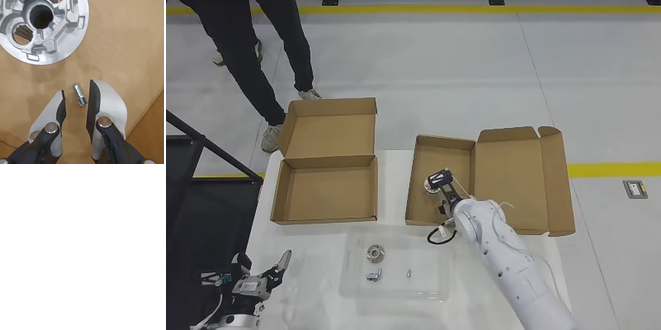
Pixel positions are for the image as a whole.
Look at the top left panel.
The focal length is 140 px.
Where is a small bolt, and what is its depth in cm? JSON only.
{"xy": [79, 97], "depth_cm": 14.2}
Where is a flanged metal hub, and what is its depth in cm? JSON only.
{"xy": [37, 18], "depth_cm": 8.3}
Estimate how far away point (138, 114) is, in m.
0.155
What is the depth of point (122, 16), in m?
0.129
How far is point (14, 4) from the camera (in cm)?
7.6
